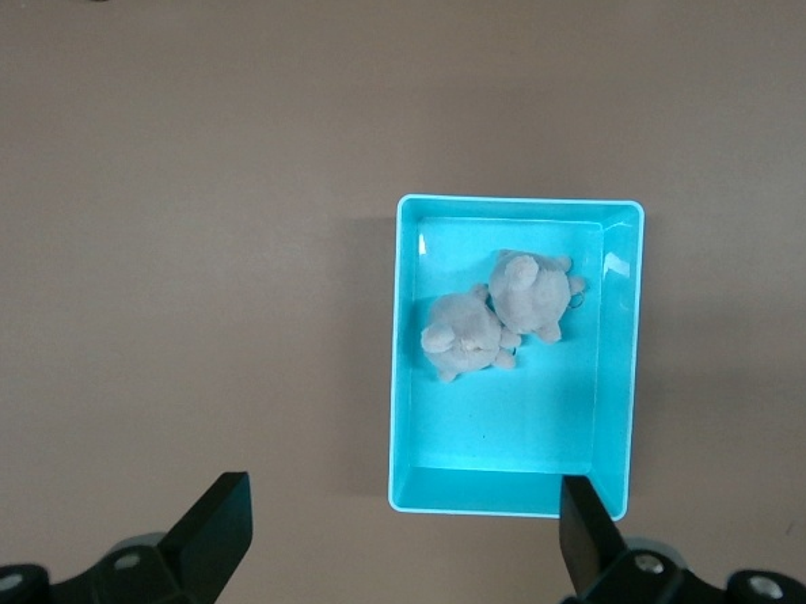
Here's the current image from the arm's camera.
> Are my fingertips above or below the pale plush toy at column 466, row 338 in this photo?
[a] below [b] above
[a]
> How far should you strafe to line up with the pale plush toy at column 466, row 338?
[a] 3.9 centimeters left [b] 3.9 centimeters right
[b]
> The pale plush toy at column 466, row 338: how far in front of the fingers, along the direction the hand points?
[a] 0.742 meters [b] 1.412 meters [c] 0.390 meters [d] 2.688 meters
[c]
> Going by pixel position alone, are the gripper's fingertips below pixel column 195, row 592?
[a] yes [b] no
[b]
